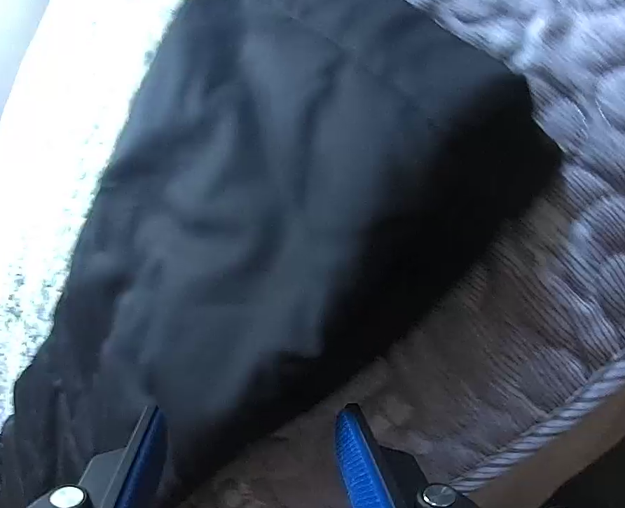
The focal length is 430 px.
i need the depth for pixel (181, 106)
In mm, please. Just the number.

189

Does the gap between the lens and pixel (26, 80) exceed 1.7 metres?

No

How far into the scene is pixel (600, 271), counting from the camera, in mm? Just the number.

105

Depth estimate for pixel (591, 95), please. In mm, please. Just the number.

109

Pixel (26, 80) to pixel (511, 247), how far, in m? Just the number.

1.46

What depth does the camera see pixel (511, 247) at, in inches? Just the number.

5

